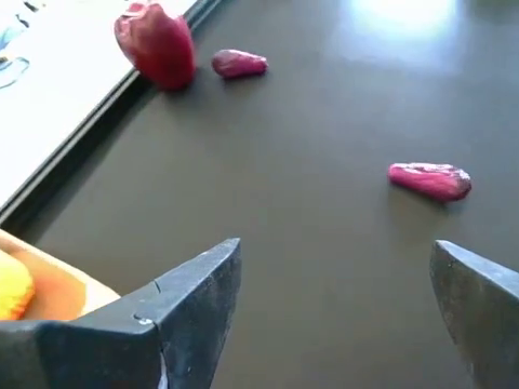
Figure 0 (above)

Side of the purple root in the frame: right.
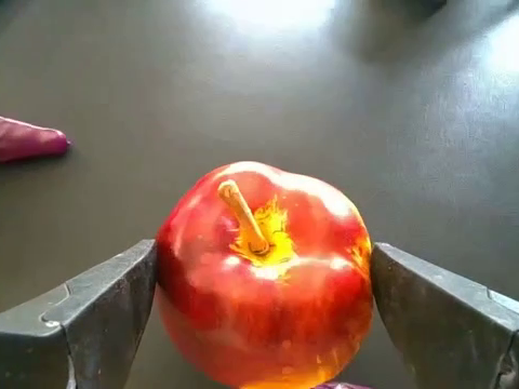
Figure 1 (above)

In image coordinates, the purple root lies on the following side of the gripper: left.
